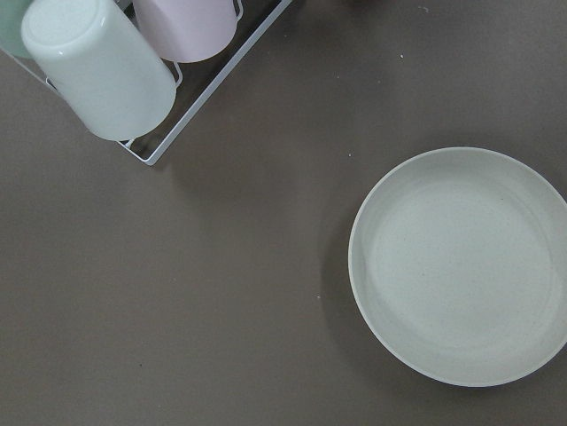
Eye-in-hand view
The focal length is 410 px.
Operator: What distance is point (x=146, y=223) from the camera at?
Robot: About 38.2 centimeters.
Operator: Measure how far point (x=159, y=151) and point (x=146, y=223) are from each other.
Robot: About 6.8 centimeters.
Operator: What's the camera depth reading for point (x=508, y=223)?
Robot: About 36.8 centimeters.
